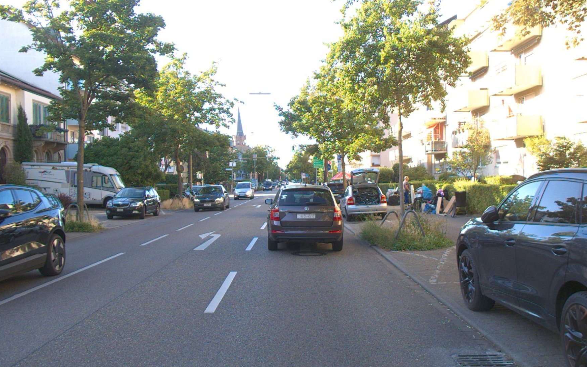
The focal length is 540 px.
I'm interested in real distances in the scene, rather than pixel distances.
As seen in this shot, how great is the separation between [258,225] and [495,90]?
68.1 ft

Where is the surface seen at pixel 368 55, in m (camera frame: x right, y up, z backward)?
(1.86, 3.01, -13.41)

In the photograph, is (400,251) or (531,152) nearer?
(400,251)

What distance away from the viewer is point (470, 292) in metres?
6.73

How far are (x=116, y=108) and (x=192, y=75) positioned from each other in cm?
1803

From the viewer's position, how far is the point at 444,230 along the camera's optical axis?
640 inches

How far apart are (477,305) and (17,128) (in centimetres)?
3731

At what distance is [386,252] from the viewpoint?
39.9 feet

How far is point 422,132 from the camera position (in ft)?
179

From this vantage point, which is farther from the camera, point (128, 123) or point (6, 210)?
point (128, 123)

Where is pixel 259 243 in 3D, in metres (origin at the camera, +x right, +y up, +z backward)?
(-0.89, -1.47, -14.05)

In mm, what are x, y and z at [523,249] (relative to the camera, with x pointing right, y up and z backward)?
(2142, -587, -5046)

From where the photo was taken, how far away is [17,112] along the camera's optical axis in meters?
37.2

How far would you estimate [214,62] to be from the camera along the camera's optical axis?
35.1 meters

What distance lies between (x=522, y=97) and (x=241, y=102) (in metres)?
17.7

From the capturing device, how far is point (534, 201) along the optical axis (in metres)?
5.14

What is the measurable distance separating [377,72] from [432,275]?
24.5 ft

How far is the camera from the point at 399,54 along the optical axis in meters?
13.1

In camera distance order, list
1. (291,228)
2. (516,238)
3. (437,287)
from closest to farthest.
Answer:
(516,238)
(437,287)
(291,228)

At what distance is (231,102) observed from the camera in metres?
35.8

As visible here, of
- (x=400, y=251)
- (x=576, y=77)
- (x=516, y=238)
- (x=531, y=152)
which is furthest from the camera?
(x=576, y=77)

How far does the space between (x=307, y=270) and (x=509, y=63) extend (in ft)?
100

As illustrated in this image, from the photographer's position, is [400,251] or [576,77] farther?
[576,77]
